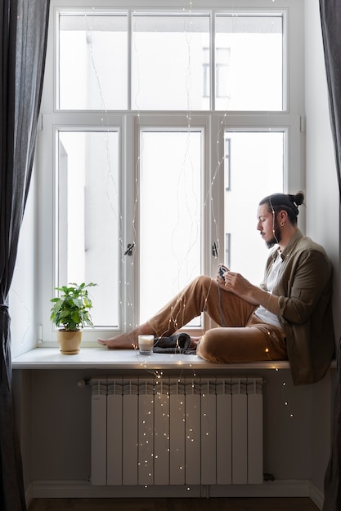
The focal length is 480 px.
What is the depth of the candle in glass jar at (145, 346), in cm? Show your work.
Edge pixels: (146, 335), (146, 355)
Actual size ~ 9.2 cm
Apparent size = 355 - 335 = 20 px
Depth = focal length * actual size / apparent size = 480 * 9.2 / 20 = 220.8 cm
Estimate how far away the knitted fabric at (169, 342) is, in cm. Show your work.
Edge pixels: (153, 343), (190, 343)
Actual size ~ 17.5 cm
Apparent size = 190 - 153 = 37 px
Depth = focal length * actual size / apparent size = 480 * 17.5 / 37 = 227.0 cm
